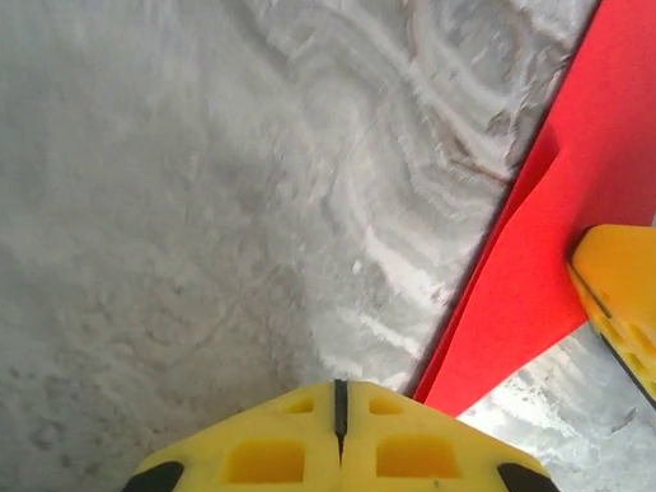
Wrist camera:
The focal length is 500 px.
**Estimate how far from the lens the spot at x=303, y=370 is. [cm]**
It's 9.9 centimetres away.

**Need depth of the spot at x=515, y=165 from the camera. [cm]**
Roughly 13.3 centimetres from the viewpoint.

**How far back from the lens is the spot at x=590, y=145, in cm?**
About 15.5 centimetres from the camera.

